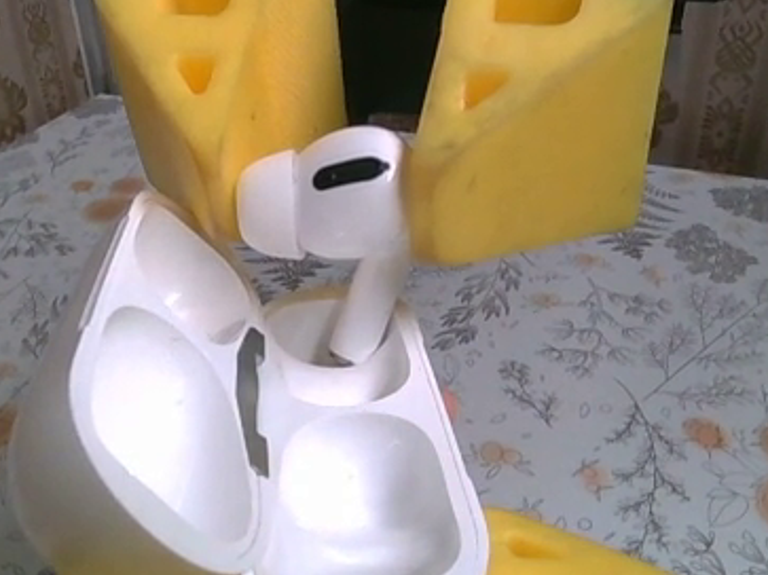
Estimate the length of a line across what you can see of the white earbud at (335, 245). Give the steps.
True span ≈ 1.8 cm
Edge pixels: (254, 249), (406, 243)
Span in pixels = √((406 - 254)² + (249 - 243)²) = 152 px
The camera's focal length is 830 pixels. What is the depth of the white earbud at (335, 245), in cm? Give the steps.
Distance = focal length · true span / span in pixels = 830 · 1.8 / 152 = 9.8 cm
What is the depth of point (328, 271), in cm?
55.1
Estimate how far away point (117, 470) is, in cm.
5.6
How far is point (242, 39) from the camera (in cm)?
9.9
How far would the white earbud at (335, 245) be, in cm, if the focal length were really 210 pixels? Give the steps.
Distance = focal length · true span / span in pixels = 210 · 1.8 / 152 = 2.5 cm
